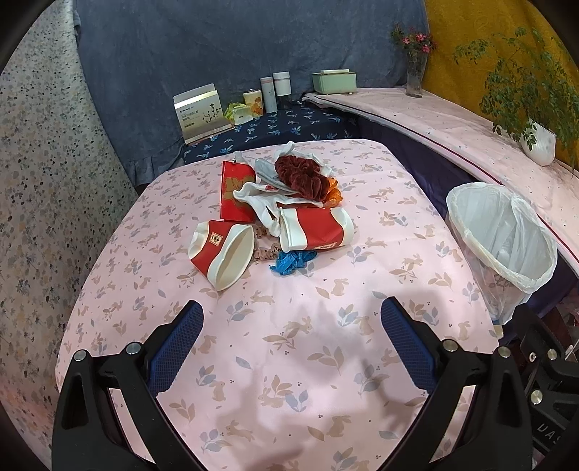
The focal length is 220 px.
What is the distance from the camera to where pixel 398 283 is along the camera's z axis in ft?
0.783

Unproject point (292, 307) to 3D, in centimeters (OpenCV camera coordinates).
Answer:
(0.2, 8.0, 24.1)

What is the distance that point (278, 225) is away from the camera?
0.942ft

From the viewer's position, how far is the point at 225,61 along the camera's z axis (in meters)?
0.760

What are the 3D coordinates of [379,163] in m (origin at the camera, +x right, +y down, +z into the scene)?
(0.188, -0.151, 0.428)

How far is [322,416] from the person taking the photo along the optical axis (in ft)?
0.496

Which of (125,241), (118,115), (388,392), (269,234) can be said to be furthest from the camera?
(118,115)

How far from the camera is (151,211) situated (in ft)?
1.478

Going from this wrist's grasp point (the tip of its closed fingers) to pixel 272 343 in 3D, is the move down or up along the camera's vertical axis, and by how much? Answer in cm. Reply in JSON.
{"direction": "down", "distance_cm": 7.7}

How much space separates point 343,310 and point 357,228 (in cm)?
12.9

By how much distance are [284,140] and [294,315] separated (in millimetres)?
682

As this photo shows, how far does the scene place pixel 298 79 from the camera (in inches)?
36.80

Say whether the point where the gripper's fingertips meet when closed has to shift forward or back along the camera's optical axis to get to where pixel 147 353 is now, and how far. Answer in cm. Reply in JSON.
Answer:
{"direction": "back", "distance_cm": 6.7}

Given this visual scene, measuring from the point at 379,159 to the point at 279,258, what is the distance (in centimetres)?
33.6

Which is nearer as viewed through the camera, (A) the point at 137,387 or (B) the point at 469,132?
(A) the point at 137,387

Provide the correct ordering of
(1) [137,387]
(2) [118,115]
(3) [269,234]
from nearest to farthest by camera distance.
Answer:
(1) [137,387], (3) [269,234], (2) [118,115]

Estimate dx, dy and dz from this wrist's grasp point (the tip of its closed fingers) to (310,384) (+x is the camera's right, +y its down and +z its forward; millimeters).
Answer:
(19, 106, 45)

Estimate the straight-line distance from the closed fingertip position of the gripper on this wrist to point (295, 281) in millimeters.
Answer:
136

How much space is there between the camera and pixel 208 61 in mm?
728

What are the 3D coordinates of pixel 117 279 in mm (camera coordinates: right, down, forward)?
(-310, 79, 304)

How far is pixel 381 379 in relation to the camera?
16.7 centimetres

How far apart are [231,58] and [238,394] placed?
1153 mm

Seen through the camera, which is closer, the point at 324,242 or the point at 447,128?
the point at 324,242

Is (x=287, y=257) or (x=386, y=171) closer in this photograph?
(x=287, y=257)

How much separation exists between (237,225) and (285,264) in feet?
0.253

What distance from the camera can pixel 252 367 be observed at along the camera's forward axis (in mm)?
194

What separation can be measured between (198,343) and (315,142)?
0.525 meters
